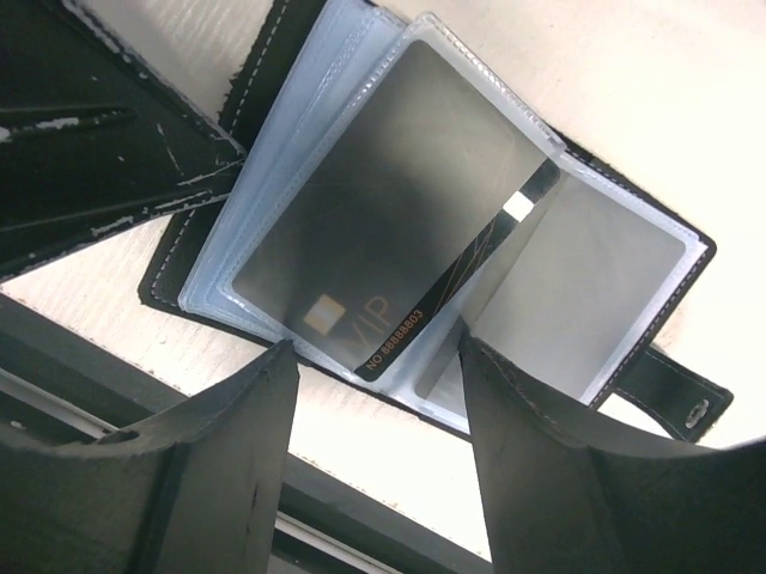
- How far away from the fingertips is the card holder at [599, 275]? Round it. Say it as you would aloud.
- Eight centimetres
